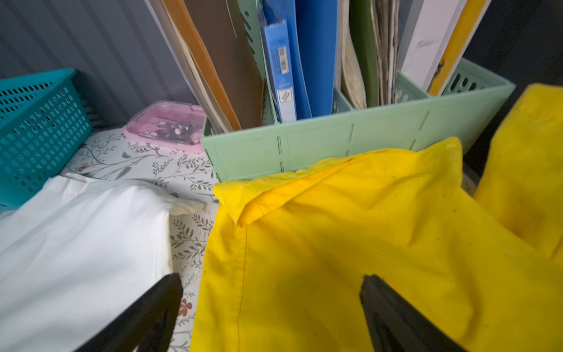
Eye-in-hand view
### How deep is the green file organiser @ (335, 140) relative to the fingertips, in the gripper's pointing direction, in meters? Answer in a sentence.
The green file organiser @ (335, 140) lies ahead of the gripper tips, along the gripper axis, by 0.151 m.

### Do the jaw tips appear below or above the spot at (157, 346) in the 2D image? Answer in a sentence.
In the 2D image, the jaw tips are above the spot at (157, 346).

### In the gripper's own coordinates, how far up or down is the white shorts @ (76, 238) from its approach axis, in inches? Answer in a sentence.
For the arm to point straight at the white shorts @ (76, 238), its up/down shift in the gripper's own frame is 3.7 in down.

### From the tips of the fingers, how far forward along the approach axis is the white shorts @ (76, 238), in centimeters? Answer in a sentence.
Counting only the direction the gripper points, the white shorts @ (76, 238) is ahead of the jaw tips by 12.5 cm.

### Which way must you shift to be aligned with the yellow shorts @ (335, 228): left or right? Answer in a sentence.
To bring the tool in line with the yellow shorts @ (335, 228), nudge it right.

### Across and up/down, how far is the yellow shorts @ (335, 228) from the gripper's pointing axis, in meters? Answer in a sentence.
In the gripper frame, pointing the fingers straight at the yellow shorts @ (335, 228) calls for a shift of 0.065 m right and 0.058 m down.

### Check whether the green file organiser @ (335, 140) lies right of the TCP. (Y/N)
Y.

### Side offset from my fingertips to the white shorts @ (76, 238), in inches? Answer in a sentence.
Measured left/right from the fingertips, the white shorts @ (76, 238) sits 9.9 in left.

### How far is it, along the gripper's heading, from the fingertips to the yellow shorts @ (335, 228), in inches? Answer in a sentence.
The along-axis distance from the fingertips to the yellow shorts @ (335, 228) works out to 4.1 in.

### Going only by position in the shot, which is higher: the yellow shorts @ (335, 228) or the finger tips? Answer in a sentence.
The yellow shorts @ (335, 228) is higher in the shot.

